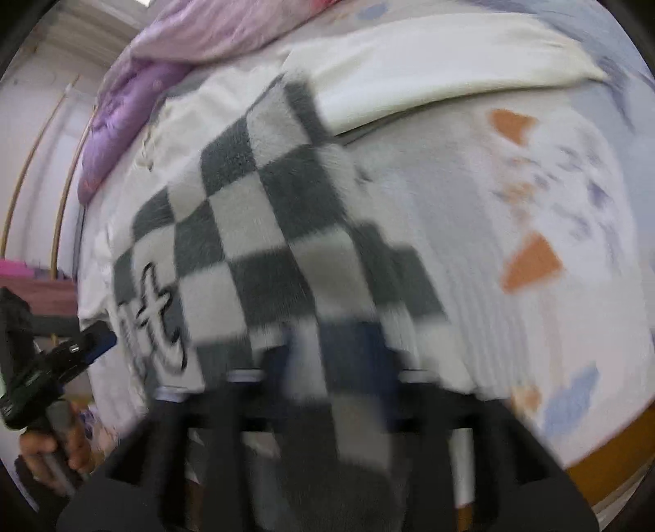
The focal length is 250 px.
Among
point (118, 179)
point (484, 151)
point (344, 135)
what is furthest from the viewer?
point (118, 179)

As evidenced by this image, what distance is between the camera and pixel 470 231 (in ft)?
0.63

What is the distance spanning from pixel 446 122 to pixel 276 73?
0.29 meters

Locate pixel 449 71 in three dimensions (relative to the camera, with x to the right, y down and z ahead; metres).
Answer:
(0.137, -0.218, 0.192)

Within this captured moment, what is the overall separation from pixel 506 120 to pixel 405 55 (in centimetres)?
14.9

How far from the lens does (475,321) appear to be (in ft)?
0.60

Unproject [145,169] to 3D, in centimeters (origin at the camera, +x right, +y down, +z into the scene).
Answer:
(-40.0, -21.5, 42.5)

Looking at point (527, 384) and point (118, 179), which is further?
point (118, 179)

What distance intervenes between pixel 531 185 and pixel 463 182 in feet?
0.24

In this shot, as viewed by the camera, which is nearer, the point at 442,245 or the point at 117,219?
the point at 442,245

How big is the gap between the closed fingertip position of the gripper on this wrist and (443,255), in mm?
132

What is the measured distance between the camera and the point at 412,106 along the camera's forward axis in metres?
0.21

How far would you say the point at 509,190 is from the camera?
17.8 cm

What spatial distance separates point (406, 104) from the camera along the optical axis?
0.21 meters

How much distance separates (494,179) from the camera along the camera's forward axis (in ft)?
0.60

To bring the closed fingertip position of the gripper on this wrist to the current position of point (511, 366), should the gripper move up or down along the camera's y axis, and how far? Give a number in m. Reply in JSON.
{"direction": "down", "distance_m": 0.051}

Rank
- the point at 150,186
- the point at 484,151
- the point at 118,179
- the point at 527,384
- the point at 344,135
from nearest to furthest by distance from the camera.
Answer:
the point at 527,384
the point at 484,151
the point at 344,135
the point at 150,186
the point at 118,179

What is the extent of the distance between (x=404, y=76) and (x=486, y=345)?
29.0 centimetres

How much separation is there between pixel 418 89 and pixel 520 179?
0.459ft

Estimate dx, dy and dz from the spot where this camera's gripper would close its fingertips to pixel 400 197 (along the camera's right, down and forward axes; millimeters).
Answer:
(68, -101, 92)

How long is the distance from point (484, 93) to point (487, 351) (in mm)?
258

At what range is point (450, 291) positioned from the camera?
196 millimetres

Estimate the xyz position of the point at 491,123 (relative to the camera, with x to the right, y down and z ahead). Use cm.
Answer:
(16.6, -14.3, 18.3)

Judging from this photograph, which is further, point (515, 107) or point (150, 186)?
point (150, 186)

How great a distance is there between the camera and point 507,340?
0.555 feet

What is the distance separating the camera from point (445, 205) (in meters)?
0.20

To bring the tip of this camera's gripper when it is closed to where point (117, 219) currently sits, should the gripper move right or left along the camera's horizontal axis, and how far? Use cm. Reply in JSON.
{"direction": "left", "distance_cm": 55.8}
